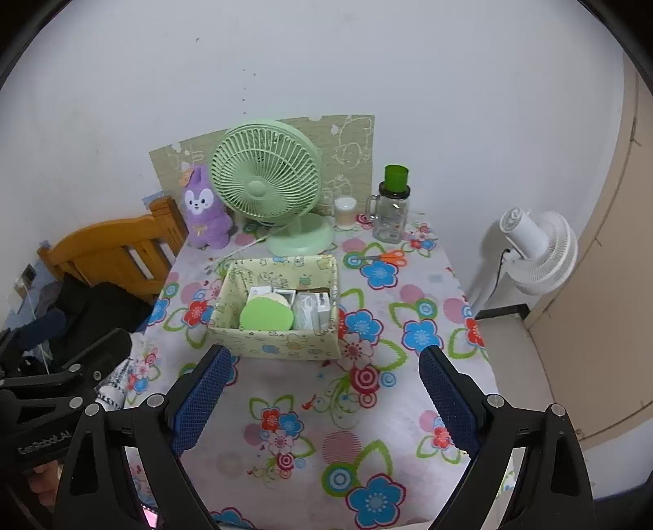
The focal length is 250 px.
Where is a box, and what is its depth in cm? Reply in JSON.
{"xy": [300, 273], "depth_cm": 46.2}
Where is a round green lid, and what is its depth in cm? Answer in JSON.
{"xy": [395, 181], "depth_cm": 48.7}
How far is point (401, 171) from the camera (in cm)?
47.8
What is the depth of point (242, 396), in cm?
37.3
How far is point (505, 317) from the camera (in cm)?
123.1
